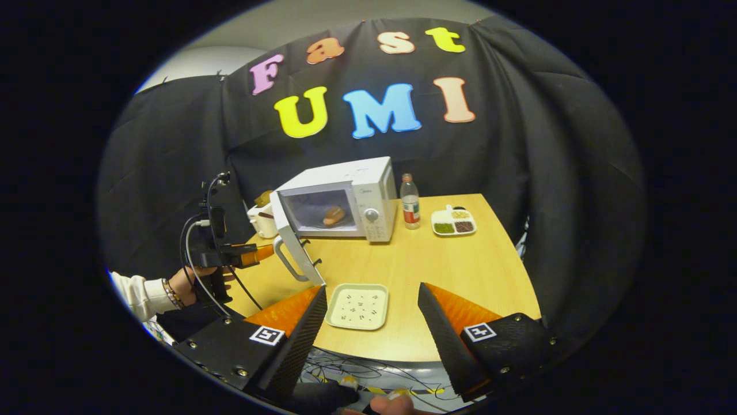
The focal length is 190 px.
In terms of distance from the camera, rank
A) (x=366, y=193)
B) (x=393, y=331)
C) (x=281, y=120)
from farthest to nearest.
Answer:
(x=281, y=120)
(x=366, y=193)
(x=393, y=331)

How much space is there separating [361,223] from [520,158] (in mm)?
792

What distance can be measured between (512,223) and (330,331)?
963mm

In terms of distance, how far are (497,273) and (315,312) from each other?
472mm

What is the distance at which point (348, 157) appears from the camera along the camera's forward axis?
87.8cm

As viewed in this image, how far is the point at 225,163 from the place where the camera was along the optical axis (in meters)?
0.957

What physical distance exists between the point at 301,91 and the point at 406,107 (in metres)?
0.574

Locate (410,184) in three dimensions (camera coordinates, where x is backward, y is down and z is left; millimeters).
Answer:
(-586, -104, -134)

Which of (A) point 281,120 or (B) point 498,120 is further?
(A) point 281,120

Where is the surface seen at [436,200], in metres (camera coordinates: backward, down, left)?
(-0.795, -0.058, -0.305)

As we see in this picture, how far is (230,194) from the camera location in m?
1.015

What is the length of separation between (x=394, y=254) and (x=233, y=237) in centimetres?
119.9

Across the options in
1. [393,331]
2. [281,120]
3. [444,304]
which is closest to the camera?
[444,304]

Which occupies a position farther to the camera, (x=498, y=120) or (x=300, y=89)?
(x=300, y=89)

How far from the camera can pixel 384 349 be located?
284mm

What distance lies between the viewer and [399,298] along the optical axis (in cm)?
40.6

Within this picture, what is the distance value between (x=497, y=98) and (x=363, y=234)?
959 mm

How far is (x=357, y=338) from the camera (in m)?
0.321

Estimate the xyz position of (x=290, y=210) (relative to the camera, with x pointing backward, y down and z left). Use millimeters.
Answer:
(-685, -10, 315)

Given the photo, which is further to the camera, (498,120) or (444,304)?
(498,120)

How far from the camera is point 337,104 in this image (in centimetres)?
75.7

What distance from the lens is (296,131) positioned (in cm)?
85.3

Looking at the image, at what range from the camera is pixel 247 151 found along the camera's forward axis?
37.56 inches
